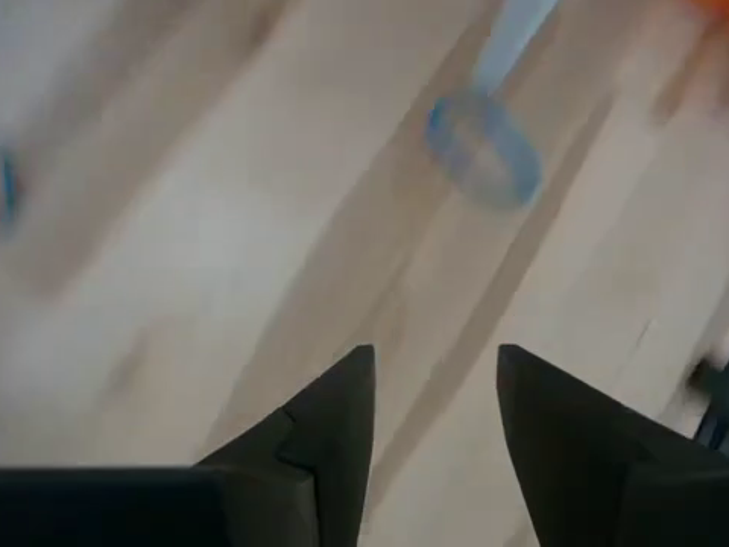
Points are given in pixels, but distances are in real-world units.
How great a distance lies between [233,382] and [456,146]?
0.179 metres

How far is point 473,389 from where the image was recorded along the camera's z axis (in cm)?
26.2

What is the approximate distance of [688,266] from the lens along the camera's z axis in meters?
0.282

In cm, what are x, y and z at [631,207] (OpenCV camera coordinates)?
(16.1, -4.0, 28.6)

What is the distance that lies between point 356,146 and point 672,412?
9.25 inches

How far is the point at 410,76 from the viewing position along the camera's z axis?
29.0 cm

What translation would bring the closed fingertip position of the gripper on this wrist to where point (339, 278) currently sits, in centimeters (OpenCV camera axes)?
(-3.0, -1.7, 15.9)

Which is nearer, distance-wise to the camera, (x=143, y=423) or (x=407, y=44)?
(x=143, y=423)

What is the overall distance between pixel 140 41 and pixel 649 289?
32.4cm

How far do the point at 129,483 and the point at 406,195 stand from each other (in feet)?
0.827

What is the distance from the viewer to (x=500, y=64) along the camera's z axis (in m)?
0.296

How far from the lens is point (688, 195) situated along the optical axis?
290mm

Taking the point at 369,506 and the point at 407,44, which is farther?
the point at 407,44

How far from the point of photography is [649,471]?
0.054 metres

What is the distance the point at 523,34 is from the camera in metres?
0.300

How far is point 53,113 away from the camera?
0.893 ft

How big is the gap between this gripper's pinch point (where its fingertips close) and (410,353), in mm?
156

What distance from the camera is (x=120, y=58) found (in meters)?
0.280

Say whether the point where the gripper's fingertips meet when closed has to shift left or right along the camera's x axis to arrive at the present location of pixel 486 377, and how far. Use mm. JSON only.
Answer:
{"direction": "right", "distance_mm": 49}

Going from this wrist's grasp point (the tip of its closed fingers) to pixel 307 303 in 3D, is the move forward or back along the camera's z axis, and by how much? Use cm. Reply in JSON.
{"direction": "forward", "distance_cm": 15.5}

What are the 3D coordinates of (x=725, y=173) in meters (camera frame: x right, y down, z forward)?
(0.229, -0.063, 0.295)

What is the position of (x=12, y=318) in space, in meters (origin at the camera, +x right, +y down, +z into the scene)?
(-0.174, 0.022, 0.253)

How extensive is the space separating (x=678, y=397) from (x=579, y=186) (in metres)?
0.135

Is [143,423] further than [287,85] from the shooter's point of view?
No

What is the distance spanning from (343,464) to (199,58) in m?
0.273
